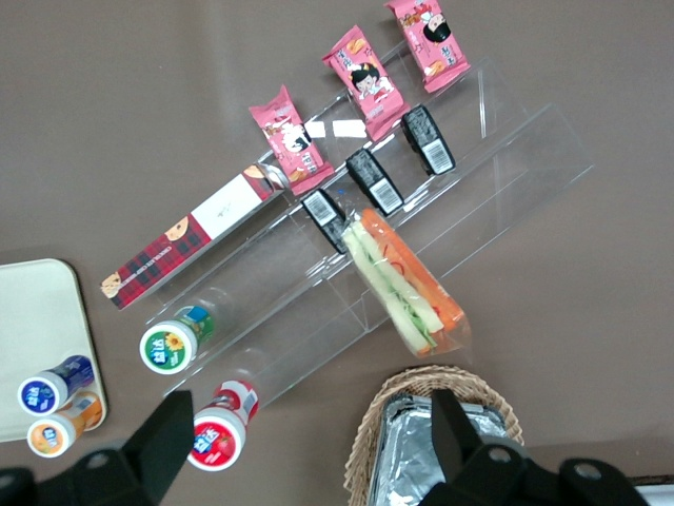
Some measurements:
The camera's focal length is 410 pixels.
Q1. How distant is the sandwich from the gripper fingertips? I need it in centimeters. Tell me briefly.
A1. Something like 21 centimeters.

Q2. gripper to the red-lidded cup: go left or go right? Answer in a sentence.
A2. Pretty sure it's left.

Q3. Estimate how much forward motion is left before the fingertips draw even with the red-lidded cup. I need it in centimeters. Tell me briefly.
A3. Something like 19 centimeters.

